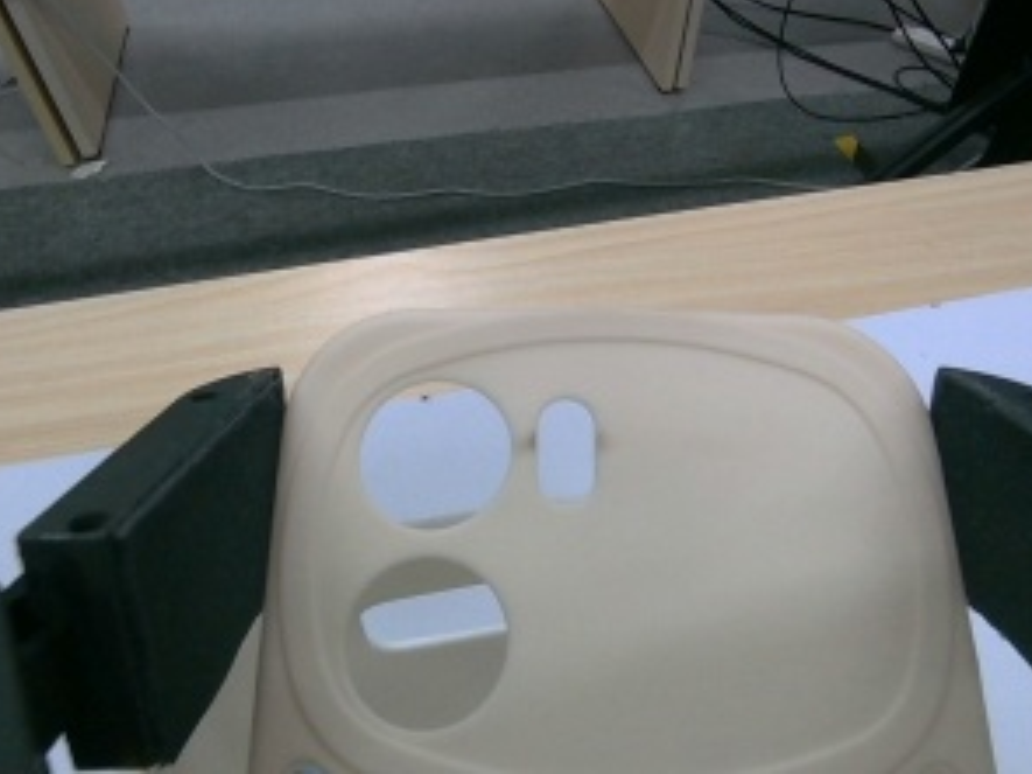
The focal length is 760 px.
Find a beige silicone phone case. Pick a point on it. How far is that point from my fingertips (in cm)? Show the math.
Where the fingertips would meet: pixel (606, 404), depth: about 11.4 cm
Beige silicone phone case: pixel (718, 628), depth: about 8.6 cm
Ahead = object depth - fingertip depth = 8.6 - 11.4 = -2.8 cm
Right of the fingertips: about 1.1 cm
Down from the fingertips: about 2.4 cm
Straight-line distance = sqrt(ahead^2 + right^2 + down^2) = sqrt((-2.8)^2 + 1.1^2 + 2.4^2) = 3.8 cm
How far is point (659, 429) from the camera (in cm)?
9.0
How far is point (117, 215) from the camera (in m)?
1.367
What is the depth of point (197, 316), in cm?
32.5
